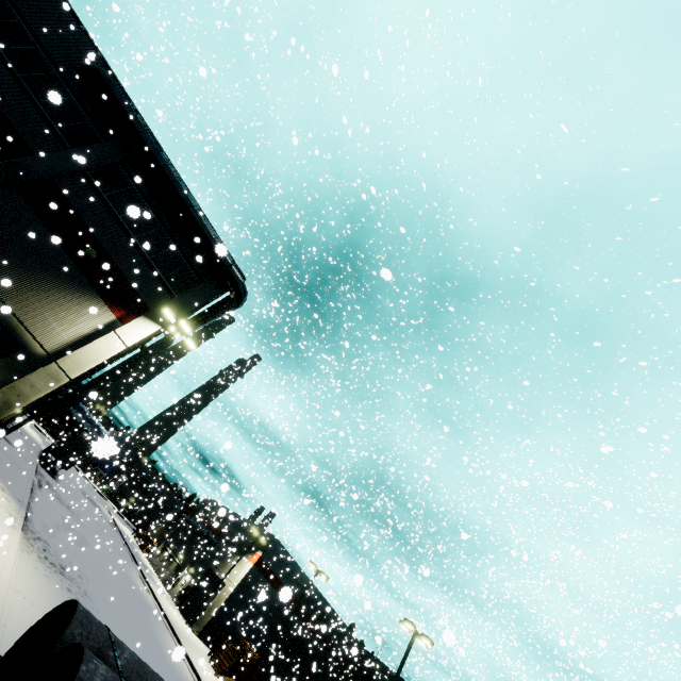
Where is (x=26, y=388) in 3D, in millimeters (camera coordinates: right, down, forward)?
(-12719, 1958, 13773)

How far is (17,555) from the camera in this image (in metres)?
13.4

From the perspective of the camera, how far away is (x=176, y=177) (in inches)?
703

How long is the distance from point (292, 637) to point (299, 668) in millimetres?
3694

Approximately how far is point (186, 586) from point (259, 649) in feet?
35.2

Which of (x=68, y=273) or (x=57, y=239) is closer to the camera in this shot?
(x=57, y=239)

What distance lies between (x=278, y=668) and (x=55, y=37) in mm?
50154

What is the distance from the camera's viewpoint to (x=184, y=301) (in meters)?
18.2

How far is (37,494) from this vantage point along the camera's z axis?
80.8 ft

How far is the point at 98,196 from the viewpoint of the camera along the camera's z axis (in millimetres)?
16531

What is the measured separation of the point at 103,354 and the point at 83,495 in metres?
43.8

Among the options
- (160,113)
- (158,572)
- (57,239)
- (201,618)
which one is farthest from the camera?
(158,572)

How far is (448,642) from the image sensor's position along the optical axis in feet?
14.7

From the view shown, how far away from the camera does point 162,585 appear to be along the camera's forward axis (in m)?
40.1

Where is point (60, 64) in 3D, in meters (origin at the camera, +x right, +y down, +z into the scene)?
(-13.41, -13.20, 16.28)

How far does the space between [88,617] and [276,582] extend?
43.6 m

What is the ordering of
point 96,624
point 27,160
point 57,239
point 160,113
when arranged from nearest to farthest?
point 96,624 → point 57,239 → point 160,113 → point 27,160

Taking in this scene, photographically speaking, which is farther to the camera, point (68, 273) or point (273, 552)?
point (273, 552)

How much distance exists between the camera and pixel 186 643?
26.6m

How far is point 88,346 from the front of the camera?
50.2 feet

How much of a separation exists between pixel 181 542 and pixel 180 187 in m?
50.6

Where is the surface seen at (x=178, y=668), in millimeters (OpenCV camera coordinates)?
(-9807, 19839, 20578)

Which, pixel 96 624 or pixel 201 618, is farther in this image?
pixel 201 618
